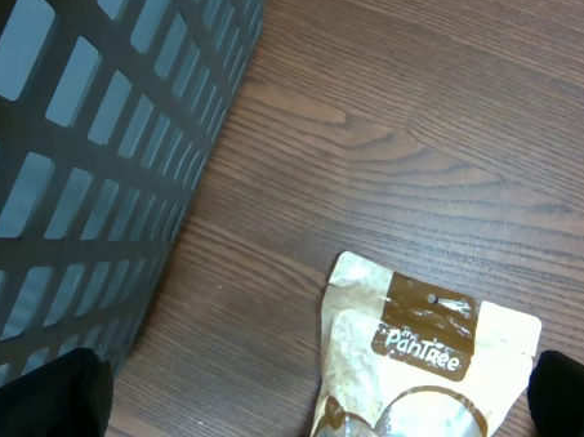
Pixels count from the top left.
How far does the hand need to go straight ahead to be even with the brown label at (426, 334)?
a: 0.17 m
b: 0.32 m
-> a
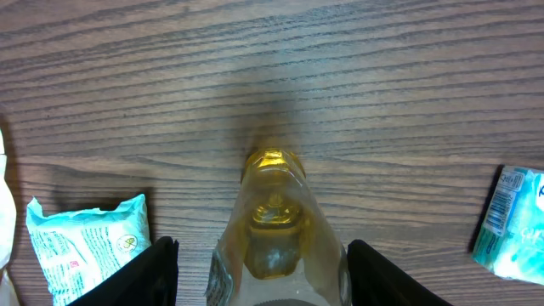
How far does the hand need to go straight ahead to be even with the Kleenex packet at (508, 247)?
a: 0.12 m
b: 0.07 m
-> b
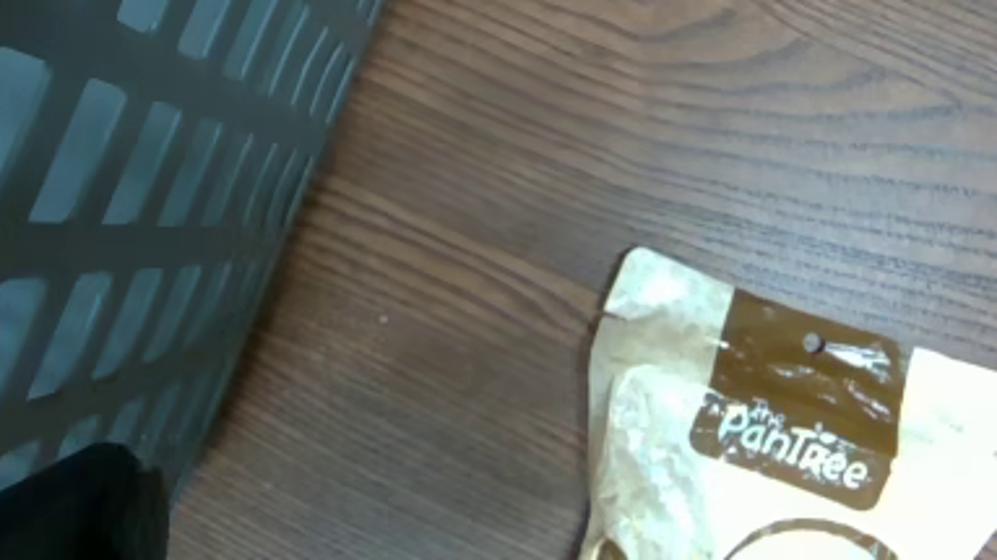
How far does the hand need to go straight ahead to be even with the brown label at (800, 415)?
a: 0.08 m
b: 0.72 m
c: 0.35 m
d: 0.17 m
-> d
